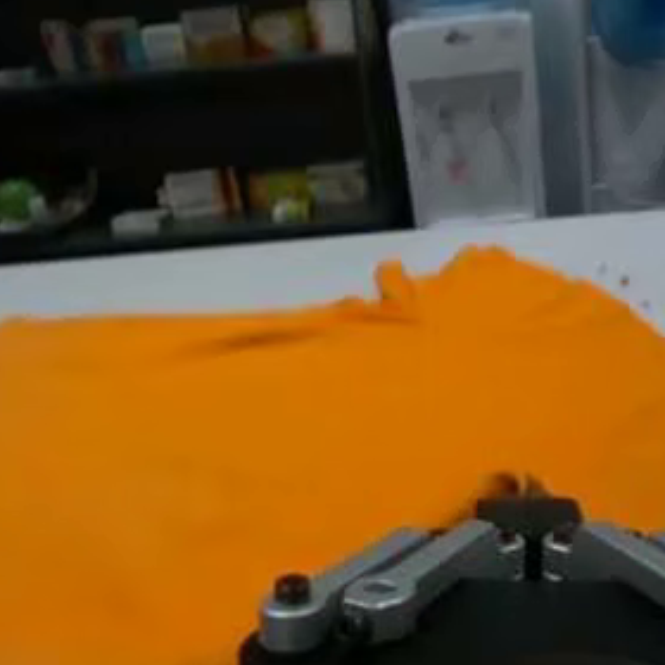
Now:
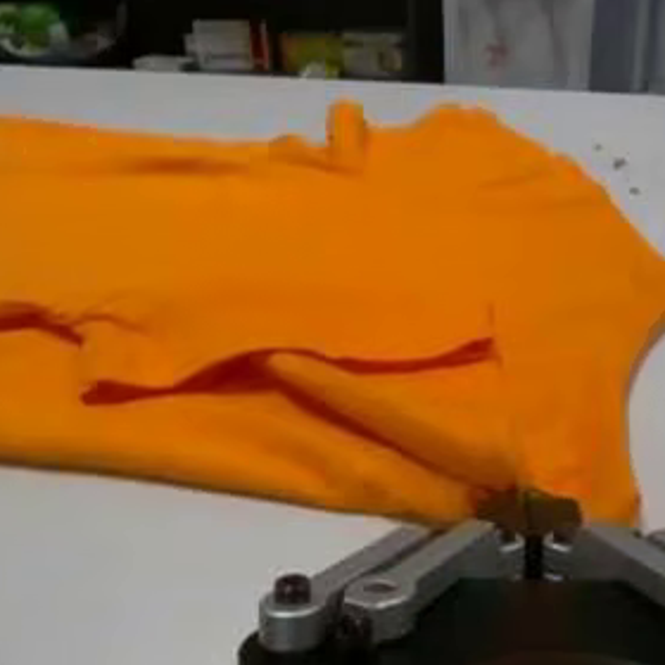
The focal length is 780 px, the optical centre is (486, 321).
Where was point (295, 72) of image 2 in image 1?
[267, 210]
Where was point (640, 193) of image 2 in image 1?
[650, 305]
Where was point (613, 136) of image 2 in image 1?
[611, 257]
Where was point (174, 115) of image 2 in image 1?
[231, 290]
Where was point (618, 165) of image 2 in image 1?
[625, 282]
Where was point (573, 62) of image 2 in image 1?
[527, 166]
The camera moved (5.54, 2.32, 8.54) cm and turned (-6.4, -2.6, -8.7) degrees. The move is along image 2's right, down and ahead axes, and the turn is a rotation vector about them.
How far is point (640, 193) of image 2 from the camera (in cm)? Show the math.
Same point in image 1: (650, 305)
Lens distortion: small
Without the rotation = (650, 305) rotated by (6.4, 2.6, 8.7) degrees = (696, 245)
Disparity in x = 696 − 640 = 56 px
Pixels from centre = 696 − 486 = 210 px
Depth = (focal length × move right − pixels from centre × move ahead) / disparity = (780 × 5.54 − 210 × 8.54) / 56 = (4321.2 − 1793.4) / 56 = 2527.8 / 56 = 45.1 cm
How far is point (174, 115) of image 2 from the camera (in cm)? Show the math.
Same point in image 1: (231, 290)
Lens distortion: small
Without the rotation = (231, 290) rotated by (6.4, 2.6, 8.7) degrees = (281, 168)
Disparity in x = 281 − 174 = 107 px
Pixels from centre = 281 − 486 = -205 px
Depth = (focal length × move right − pixels from centre × move ahead) / disparity = (780 × 5.54 − (-205) × 8.54) / 107 = (4321.2 − (-1750.7)) / 107 = 6071.9 / 107 = 56.7 cm
